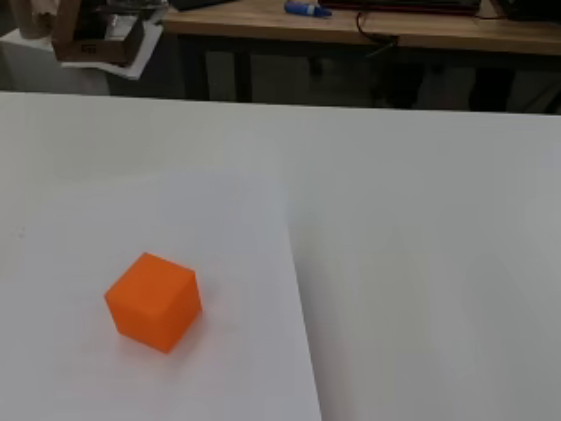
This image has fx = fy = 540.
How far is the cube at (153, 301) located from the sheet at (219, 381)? Close to 6.4 cm.
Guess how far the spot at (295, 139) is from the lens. I'd estimate 65.8 cm.
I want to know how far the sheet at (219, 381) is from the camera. Approximately 33.3 cm.
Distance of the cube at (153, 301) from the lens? I'd say 33.0 cm.
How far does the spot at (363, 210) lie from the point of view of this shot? Roughly 56.8 cm from the viewpoint.
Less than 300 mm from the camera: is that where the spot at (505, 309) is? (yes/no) No.
